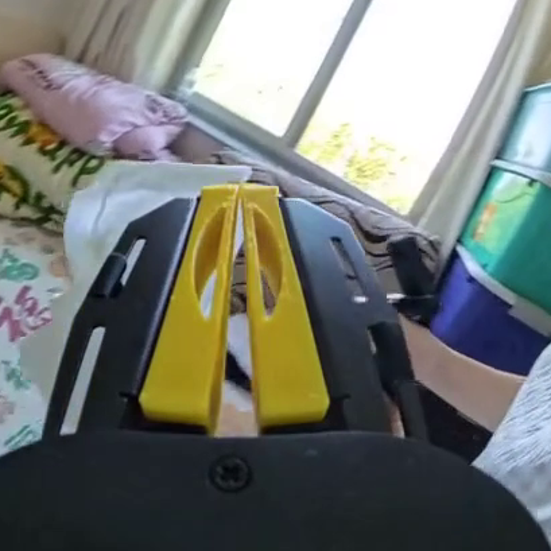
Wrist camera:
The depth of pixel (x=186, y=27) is 1.577 m.
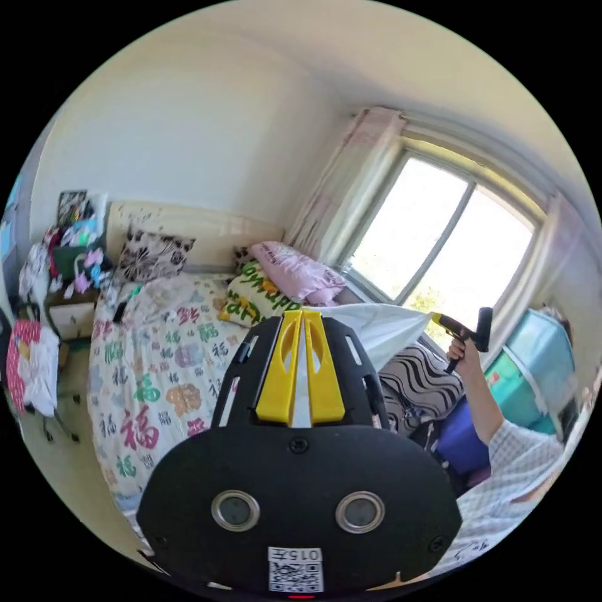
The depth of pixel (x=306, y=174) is 1.678 m.
